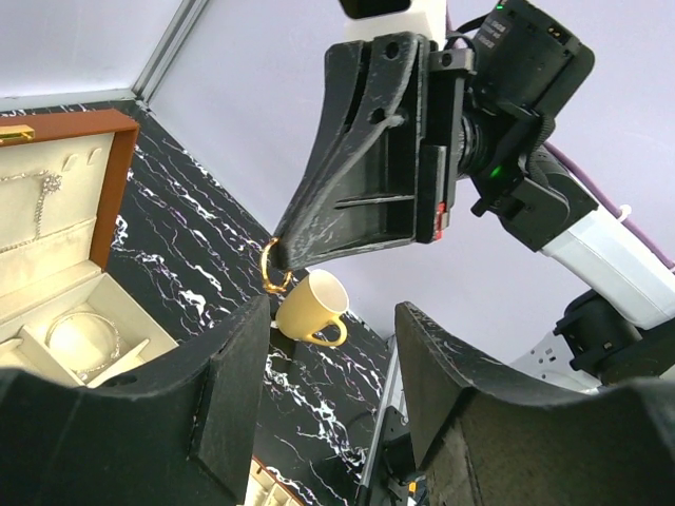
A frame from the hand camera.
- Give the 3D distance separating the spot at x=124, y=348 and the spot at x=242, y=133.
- 498 millimetres
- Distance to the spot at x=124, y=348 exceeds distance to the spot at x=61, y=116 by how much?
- 151 millimetres
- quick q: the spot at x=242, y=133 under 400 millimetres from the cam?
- No
